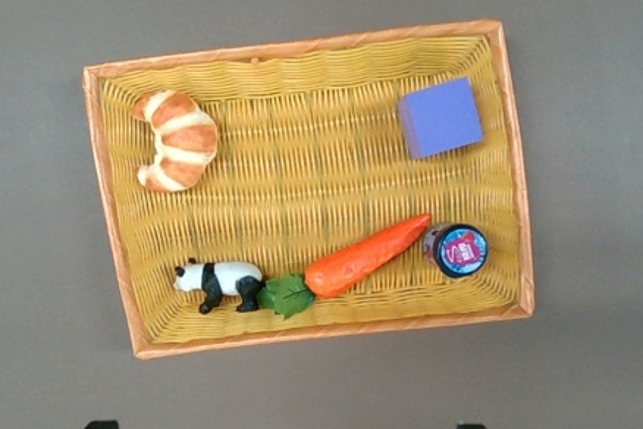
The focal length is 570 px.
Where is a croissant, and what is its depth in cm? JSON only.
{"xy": [187, 132], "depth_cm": 54.3}
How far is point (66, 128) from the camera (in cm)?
59.2
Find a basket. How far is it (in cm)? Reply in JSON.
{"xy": [313, 171], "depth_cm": 59.3}
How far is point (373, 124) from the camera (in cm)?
58.8
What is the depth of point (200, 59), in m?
0.53
